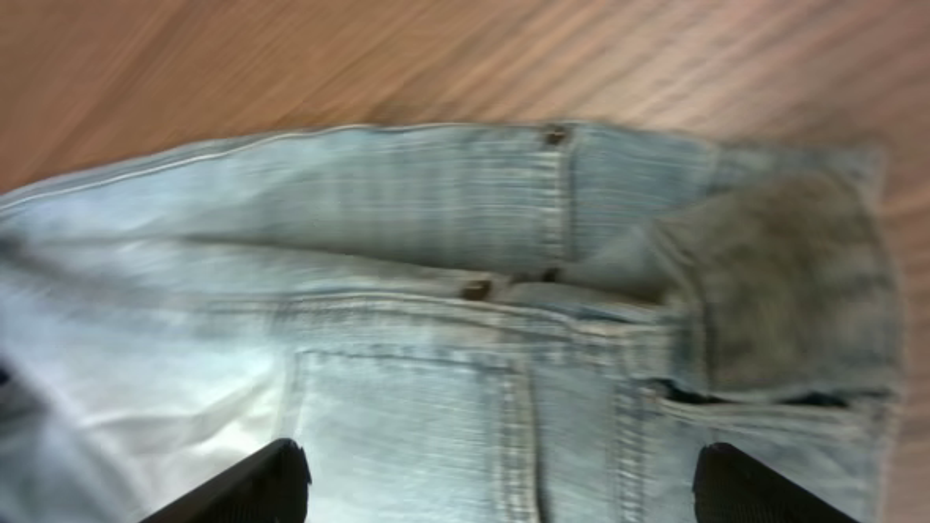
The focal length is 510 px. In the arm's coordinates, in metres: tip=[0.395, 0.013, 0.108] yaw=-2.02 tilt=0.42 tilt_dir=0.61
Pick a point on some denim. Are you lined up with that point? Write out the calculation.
Denim: pixel (587, 243)
Going straight down, the gripper lands at: (598, 324)
Gap right in the image ≈ -0.009 m
Gap up in the image ≈ 0.026 m
Image right, in the arm's axes = (cos(yaw), sin(yaw)) = (cos(-2.02), sin(-2.02)) = (-0.434, -0.901)
Image up, in the arm's axes = (-sin(yaw), cos(yaw)) = (0.901, -0.434)
Move = gap right · image right + gap up · image up = -0.009 · (-0.434, -0.901) + 0.026 · (0.901, -0.434) = (0.027, -0.003) m
New position = tip + move = (0.395, 0.013) + (0.027, -0.003) = (0.422, 0.010) m
Length of the move = √(0.027² + (-0.003)²) = 0.027 m
Lined up (within 0.02 m)? 0.027 ≥ 0.02, so no
